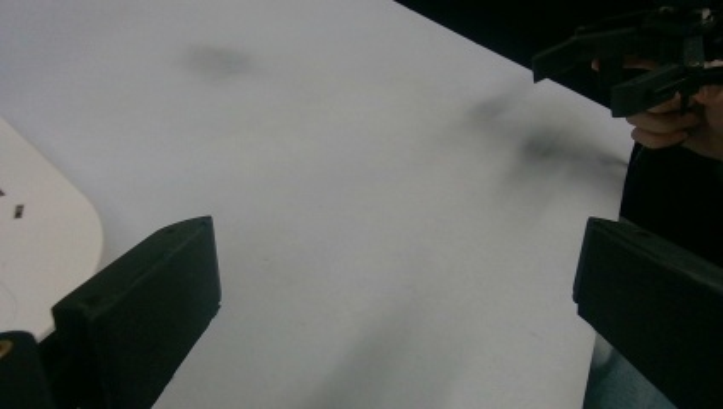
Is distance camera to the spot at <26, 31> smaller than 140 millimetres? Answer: No
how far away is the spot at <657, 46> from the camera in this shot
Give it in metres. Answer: About 0.283 metres.
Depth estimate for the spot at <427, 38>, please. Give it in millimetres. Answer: Close to 501 millimetres.
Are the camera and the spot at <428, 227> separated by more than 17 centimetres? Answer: Yes
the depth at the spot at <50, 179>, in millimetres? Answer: Somewhere near 152 millimetres.
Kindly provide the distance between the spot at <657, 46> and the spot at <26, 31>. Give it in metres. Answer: The distance is about 0.474 metres.
